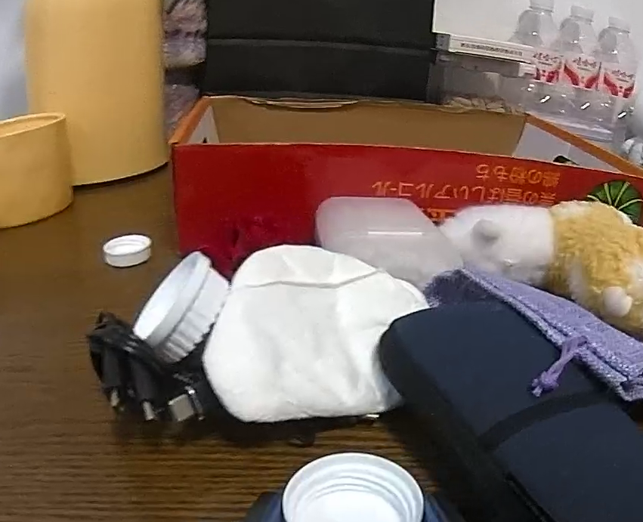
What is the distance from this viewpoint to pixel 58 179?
425 millimetres

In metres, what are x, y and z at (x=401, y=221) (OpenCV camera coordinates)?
(0.042, -0.021, 0.294)

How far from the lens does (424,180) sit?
13.10 inches

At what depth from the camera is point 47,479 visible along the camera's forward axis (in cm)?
17.1

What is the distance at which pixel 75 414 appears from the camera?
205mm

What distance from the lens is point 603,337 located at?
19.7 cm

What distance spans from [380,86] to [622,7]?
16.31 inches

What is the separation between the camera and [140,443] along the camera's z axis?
192mm

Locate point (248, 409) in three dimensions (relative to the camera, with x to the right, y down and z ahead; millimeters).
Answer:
(-23, 47, 173)

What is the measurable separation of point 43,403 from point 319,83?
1.671ft

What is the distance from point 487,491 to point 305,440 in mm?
73

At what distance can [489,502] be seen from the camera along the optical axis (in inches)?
5.83

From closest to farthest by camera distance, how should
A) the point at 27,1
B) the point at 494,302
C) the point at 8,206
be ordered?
the point at 494,302 < the point at 8,206 < the point at 27,1

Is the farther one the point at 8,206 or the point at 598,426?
the point at 8,206

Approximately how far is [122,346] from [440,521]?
0.112 m

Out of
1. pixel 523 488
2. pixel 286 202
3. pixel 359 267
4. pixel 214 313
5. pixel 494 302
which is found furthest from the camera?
pixel 286 202

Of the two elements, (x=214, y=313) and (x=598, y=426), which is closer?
(x=598, y=426)

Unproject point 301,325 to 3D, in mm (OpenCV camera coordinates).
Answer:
(-8, 23, 205)

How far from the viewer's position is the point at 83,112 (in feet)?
1.520

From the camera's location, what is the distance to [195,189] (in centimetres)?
32.2

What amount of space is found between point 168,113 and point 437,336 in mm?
536

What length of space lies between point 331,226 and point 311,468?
6.14 inches

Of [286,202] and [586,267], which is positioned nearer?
[586,267]
